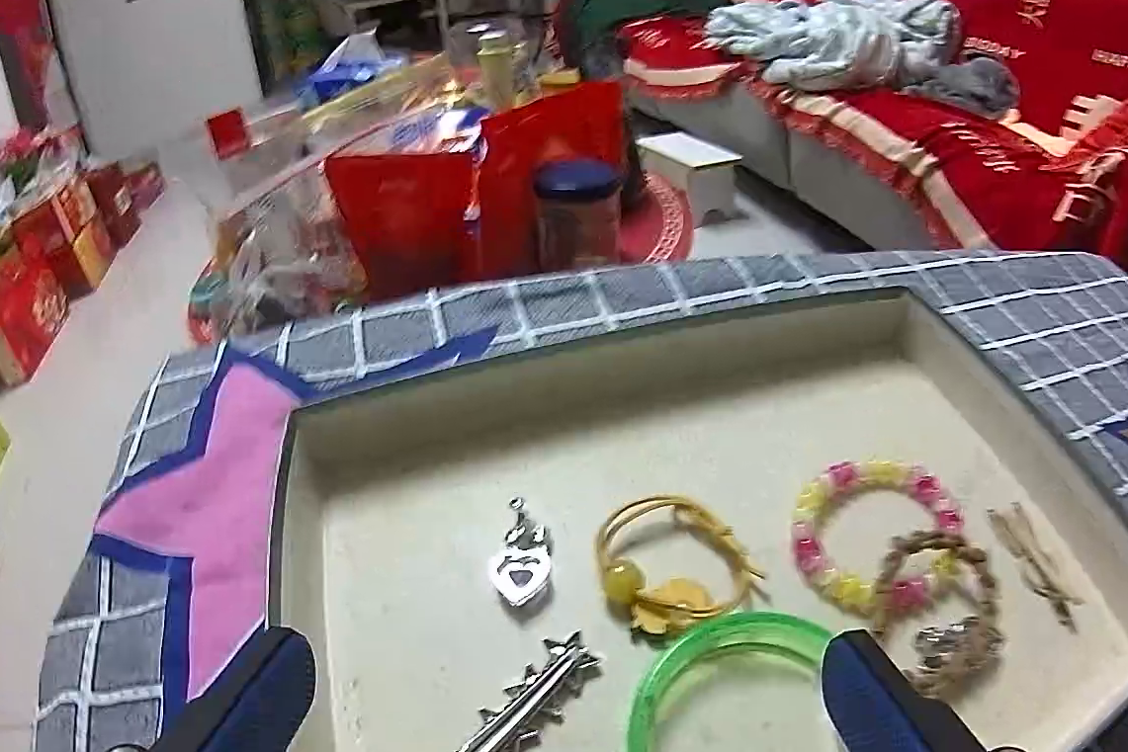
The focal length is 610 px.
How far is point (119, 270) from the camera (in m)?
1.824
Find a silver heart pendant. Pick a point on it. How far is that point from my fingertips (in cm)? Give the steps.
Where the fingertips would meet: pixel (565, 616), depth ≈ 13.1 cm
Silver heart pendant: pixel (518, 573), depth ≈ 19.7 cm
Ahead = object depth - fingertip depth = 19.7 - 13.1 = 6.6 cm
Right of the fingertips ≈ -1.5 cm
Down from the fingertips ≈ 0.3 cm
Straight-line distance = √(ahead² + right² + down²) = √(6.6² + (-1.5)² + 0.3²) = 6.8 cm
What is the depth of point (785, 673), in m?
0.168
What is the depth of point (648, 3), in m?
2.065
